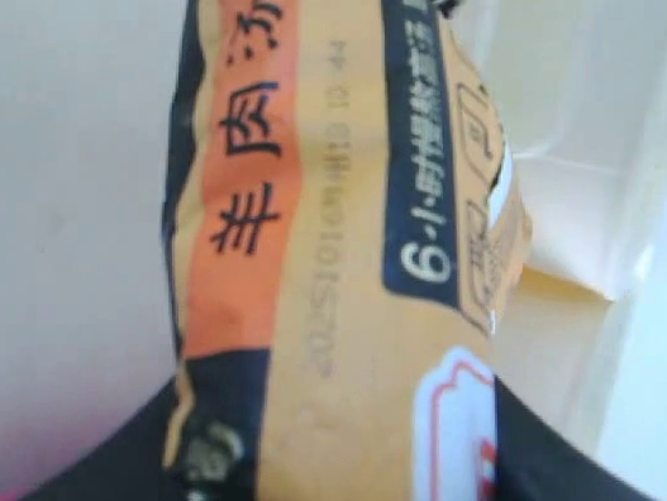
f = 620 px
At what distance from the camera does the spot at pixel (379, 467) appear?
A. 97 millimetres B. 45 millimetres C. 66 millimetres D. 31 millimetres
C
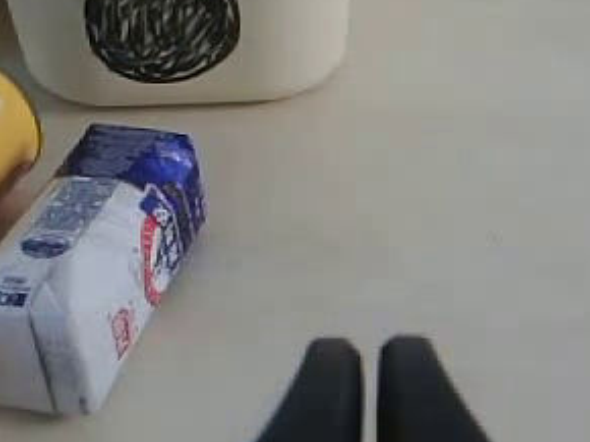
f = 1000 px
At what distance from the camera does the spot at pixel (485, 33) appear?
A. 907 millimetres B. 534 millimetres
B
